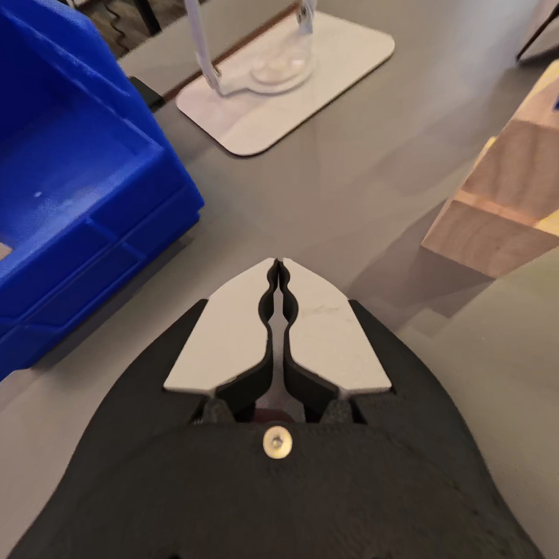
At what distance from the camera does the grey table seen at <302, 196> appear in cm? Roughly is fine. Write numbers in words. Twenty-one centimetres.
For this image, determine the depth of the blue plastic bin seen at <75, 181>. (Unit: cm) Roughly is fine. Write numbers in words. Twenty-three centimetres.
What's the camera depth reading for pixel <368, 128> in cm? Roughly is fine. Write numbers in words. Twenty-two centimetres.
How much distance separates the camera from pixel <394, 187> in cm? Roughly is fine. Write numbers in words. Nineteen centimetres.
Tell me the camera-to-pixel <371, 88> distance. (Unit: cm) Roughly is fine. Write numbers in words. Twenty-four centimetres.
